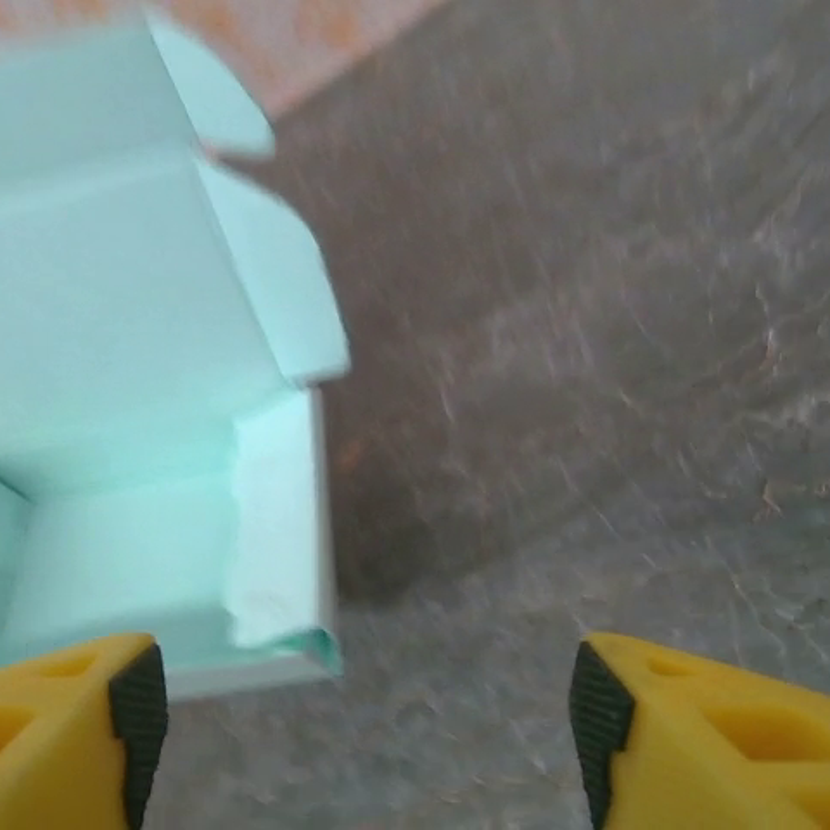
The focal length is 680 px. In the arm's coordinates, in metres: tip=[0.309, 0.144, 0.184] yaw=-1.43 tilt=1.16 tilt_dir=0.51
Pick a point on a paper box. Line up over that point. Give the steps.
Paper box: at (56, 301)
Where the gripper would land: (720, 759)
Offset right in the image: about -0.134 m
Offset up in the image: about 0.138 m
Image right, in the arm's axes = (cos(yaw), sin(yaw)) = (cos(-1.43), sin(-1.43)) = (0.140, -0.990)
Image up, in the arm's axes = (-sin(yaw), cos(yaw)) = (0.990, 0.140)
Move = offset right * image right + offset up * image up = -0.134 * (0.140, -0.990) + 0.138 * (0.990, 0.140) = (0.118, 0.152) m
New position = tip + move = (0.309, 0.144) + (0.118, 0.152) = (0.427, 0.296) m
Length of the move = sqrt(0.118^2 + 0.152^2) = 0.192 m
Lined up before moving (within 0.02 m)? 0.192 >= 0.02, so no
